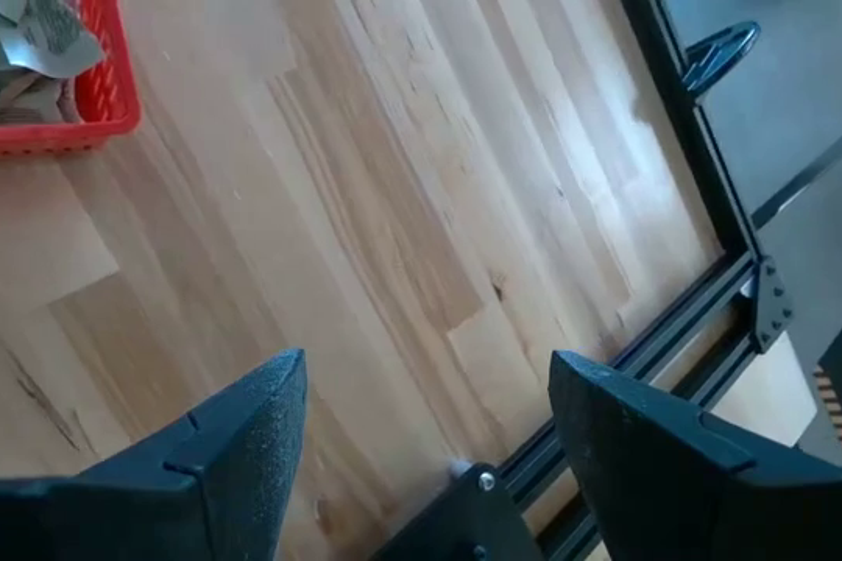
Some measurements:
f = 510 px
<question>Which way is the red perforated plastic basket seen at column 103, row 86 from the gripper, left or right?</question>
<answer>My answer: left.</answer>
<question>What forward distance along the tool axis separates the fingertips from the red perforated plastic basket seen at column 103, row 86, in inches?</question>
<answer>Around 4.7 inches forward.</answer>
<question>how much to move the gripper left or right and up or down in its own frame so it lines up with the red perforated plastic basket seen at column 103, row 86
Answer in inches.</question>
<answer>Shift 4.9 inches left and 2.3 inches up.</answer>
